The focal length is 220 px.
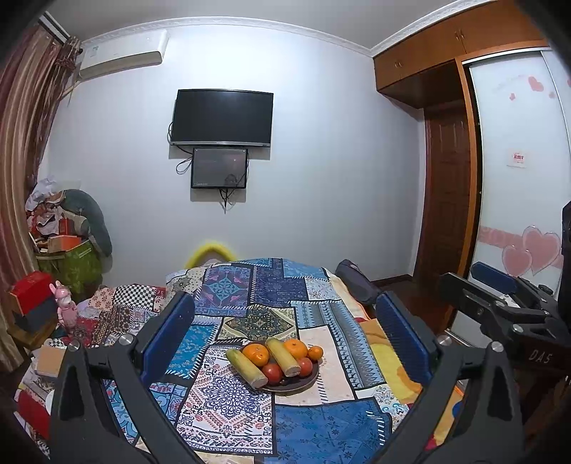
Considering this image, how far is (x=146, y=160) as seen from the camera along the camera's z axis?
1.313 meters

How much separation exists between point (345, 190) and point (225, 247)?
110.1 cm

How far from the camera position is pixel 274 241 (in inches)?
68.12

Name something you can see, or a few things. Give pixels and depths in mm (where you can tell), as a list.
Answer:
- yellow blanket [393,361]: 433 mm
- dark round plate [307,383]: 378 mm
- bed [321,425]
- patchwork quilt [228,396]: 329 mm

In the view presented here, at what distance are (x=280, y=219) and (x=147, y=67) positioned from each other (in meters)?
1.726

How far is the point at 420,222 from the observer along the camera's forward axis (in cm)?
212.4

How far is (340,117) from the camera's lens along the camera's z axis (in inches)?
66.42

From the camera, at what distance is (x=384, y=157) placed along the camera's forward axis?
1.892 metres

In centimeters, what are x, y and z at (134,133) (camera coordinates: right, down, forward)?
(-114.5, -72.6, 123.6)

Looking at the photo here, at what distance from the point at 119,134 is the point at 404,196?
2.670 metres

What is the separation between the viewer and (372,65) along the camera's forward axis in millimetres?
1671

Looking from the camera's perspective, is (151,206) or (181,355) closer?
(181,355)

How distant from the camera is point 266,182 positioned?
1618 mm

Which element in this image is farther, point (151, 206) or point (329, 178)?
point (329, 178)

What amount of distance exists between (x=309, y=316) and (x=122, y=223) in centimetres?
150.8

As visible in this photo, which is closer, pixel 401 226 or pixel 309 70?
pixel 309 70

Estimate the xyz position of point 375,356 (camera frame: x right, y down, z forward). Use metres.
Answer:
(0.222, 0.318, 0.454)

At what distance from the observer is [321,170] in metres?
1.727
